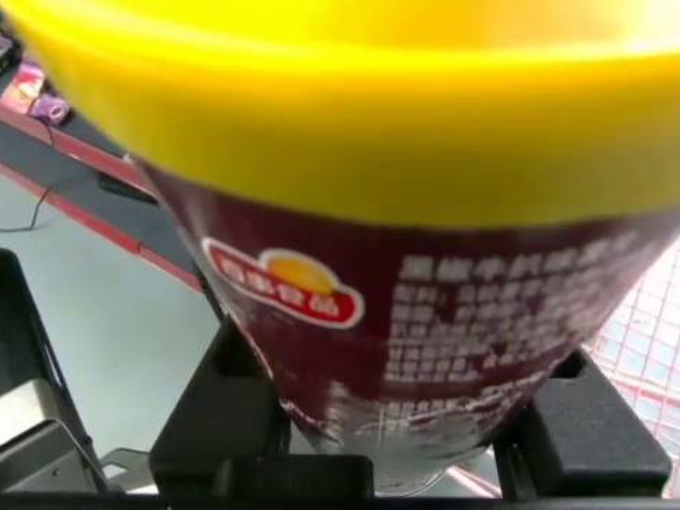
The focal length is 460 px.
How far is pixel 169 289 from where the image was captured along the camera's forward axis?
4.270 ft

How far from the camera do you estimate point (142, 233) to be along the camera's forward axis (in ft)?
4.172

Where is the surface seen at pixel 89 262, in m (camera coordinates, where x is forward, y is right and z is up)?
(1.400, -0.752, -0.023)

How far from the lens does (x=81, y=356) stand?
4.179 ft

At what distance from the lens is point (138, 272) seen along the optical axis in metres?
1.347

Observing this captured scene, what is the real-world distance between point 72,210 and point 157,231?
344 millimetres

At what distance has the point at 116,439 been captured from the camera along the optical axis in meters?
1.154

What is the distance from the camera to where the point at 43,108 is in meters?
0.960

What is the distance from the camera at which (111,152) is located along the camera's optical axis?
86.3 cm

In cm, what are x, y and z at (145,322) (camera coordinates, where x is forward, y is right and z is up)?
(127.7, -53.4, -18.4)

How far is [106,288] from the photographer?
134.9 cm

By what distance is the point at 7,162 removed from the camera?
1520mm

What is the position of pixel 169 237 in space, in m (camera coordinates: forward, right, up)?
(1.245, -0.456, 0.047)
